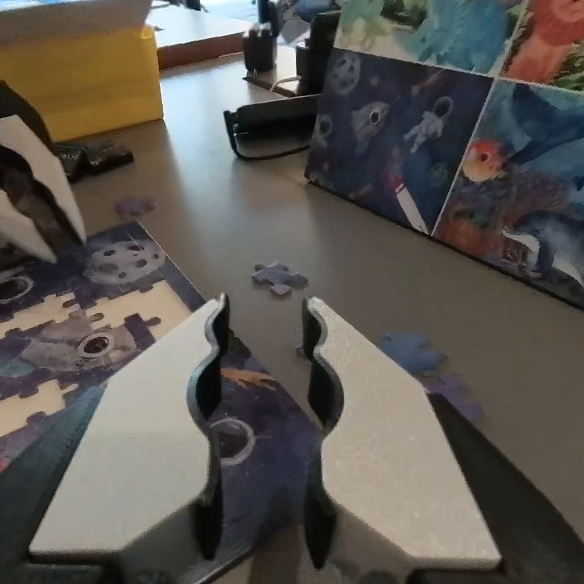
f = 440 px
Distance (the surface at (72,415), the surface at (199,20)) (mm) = 1159
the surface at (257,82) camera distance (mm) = 727
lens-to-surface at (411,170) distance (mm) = 367
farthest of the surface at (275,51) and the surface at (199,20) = surface at (199,20)
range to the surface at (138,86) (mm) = 570
